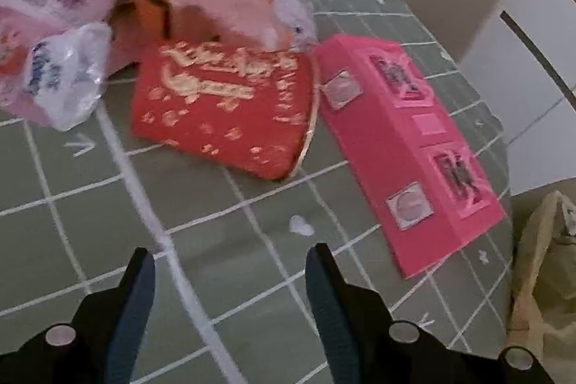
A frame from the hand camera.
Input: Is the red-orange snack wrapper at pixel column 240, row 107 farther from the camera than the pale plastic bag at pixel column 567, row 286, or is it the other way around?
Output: pale plastic bag
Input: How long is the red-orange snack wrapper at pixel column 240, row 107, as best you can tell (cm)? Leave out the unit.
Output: 8.4
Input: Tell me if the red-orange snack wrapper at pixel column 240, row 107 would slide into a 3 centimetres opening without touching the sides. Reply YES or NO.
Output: NO
